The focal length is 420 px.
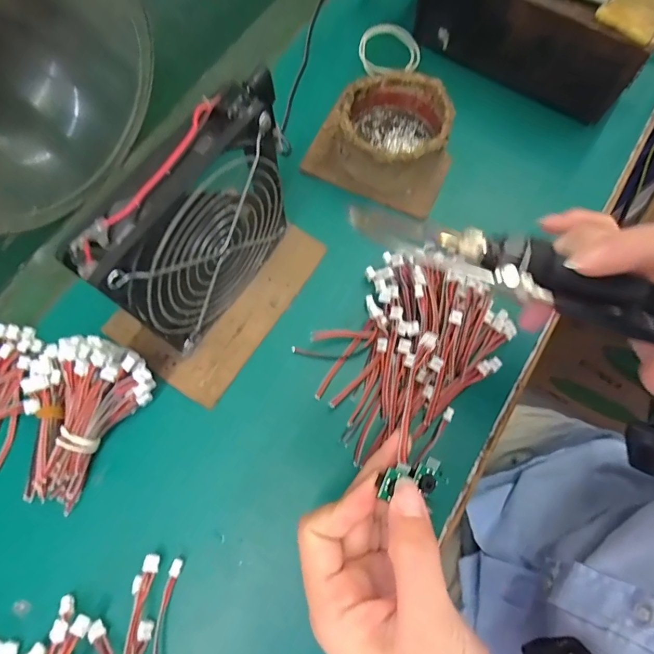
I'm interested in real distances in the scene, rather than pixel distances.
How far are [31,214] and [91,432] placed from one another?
162mm

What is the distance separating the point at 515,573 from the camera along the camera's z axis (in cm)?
33.5

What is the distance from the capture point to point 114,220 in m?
0.184

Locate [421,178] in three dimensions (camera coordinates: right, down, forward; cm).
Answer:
(7.2, -11.4, 31.9)

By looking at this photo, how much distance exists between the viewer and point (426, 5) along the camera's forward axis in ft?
1.140

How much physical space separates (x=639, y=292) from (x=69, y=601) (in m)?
0.326

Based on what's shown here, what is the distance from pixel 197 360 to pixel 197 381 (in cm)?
1.4

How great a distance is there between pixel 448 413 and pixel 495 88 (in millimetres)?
291

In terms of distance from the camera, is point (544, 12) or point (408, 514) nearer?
point (408, 514)

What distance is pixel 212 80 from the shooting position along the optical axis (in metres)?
0.363

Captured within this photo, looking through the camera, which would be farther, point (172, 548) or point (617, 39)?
point (617, 39)

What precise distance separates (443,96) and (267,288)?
0.191 meters

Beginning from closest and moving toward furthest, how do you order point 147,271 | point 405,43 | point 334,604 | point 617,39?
point 334,604
point 147,271
point 617,39
point 405,43

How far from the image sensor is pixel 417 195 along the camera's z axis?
1.070ft

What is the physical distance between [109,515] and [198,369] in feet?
0.337

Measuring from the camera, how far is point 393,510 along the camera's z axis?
17.6cm

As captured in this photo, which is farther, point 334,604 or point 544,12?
point 544,12

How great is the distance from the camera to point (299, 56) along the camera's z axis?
37.8 cm

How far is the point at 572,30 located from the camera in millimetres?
298

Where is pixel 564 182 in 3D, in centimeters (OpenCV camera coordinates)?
(22.2, -13.5, 38.9)

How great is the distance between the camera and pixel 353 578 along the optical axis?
178 mm

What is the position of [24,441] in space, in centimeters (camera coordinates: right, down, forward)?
(-19.5, 7.4, 26.8)

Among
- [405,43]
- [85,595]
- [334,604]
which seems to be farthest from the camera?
[405,43]
